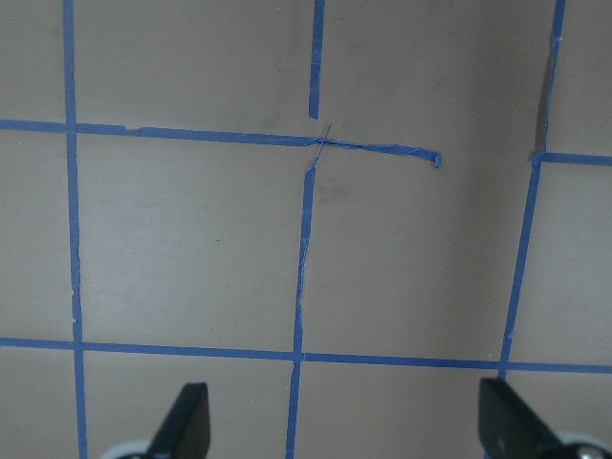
Prompt: What's the range from the camera to the surface at (x=43, y=19)?
Response: 427 mm

Prompt: is the camera less than 290 mm away from the surface at (x=466, y=165)
Response: no

Prompt: Tell me the distance from the viewpoint to the surface at (x=446, y=74).
Response: 445 mm

Prompt: i need the depth for the surface at (x=549, y=321)
Response: 502 mm

Prompt: At what distance from the camera does the surface at (x=349, y=404) appear?
Response: 517 mm

Prompt: Distance from camera to the surface at (x=425, y=155): does it exceed 300 mm?
Response: yes

Prompt: Please tell me the depth of the surface at (x=6, y=302) as seen from the camera.
Response: 484 mm

